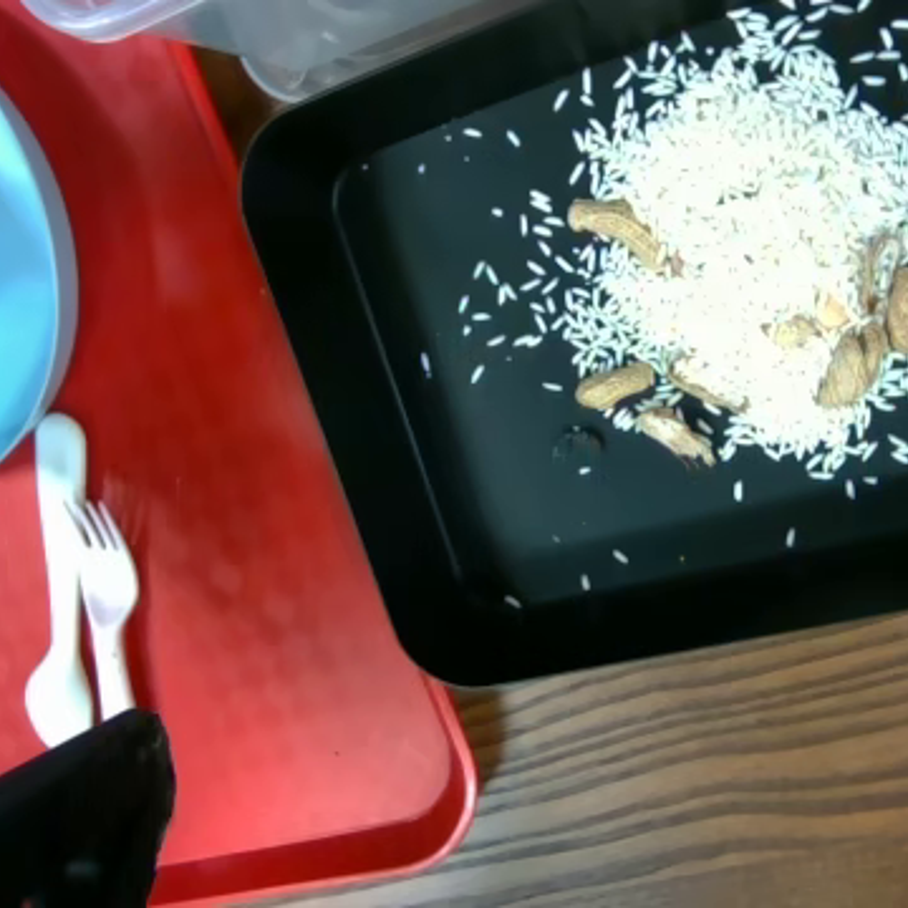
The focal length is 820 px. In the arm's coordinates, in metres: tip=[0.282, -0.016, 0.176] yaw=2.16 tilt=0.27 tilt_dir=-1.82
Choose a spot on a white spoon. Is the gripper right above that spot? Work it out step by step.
White spoon: pixel (56, 684)
Spot straight below the gripper: (664, 435)
Offset right in the picture ~ -0.250 m
Offset up in the picture ~ -0.118 m
Picture right, in the arm's axes = (cos(yaw), sin(yaw)) = (cos(2.16), sin(2.16)) = (-0.556, 0.831)
Picture up, in the arm's axes = (-sin(yaw), cos(yaw)) = (-0.831, -0.556)
Move = offset right * picture right + offset up * picture up = -0.250 * (-0.556, 0.831) + (-0.118) * (-0.831, -0.556) = (0.237, -0.142) m
Target = tip + move = (0.282, -0.016) + (0.237, -0.142) = (0.519, -0.158) m
Length of the move = sqrt(0.237**2 + (-0.142)**2) = 0.276 m
Lined up (within 0.02 m)? 0.276 >= 0.02, so no
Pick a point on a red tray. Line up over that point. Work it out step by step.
Red tray: pixel (326, 768)
Spot straight below the gripper: (664, 435)
Offset right in the picture ~ -0.132 m
Offset up in the picture ~ -0.145 m
Picture right, in the arm's axes = (cos(yaw), sin(yaw)) = (cos(2.16), sin(2.16)) = (-0.556, 0.831)
Picture up, in the arm's axes = (-sin(yaw), cos(yaw)) = (-0.831, -0.556)
Move = offset right * picture right + offset up * picture up = -0.132 * (-0.556, 0.831) + (-0.145) * (-0.831, -0.556) = (0.194, -0.029) m
Target = tip + move = (0.282, -0.016) + (0.194, -0.029) = (0.476, -0.045) m
Length of the move = sqrt(0.194**2 + (-0.029)**2) = 0.196 m
Already lined up (within 0.02 m)? 0.196 >= 0.02, so no
